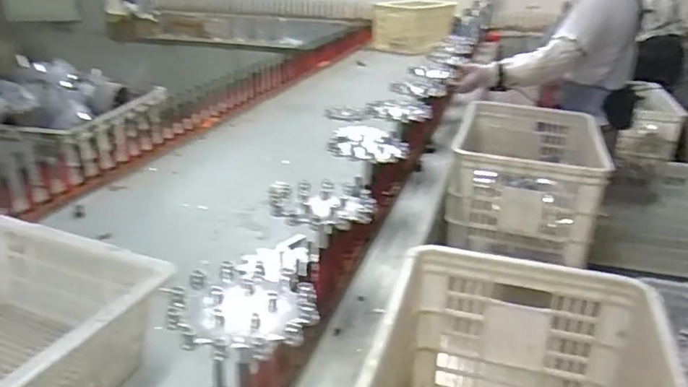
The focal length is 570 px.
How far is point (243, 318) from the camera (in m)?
0.59
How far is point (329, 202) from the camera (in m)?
0.84
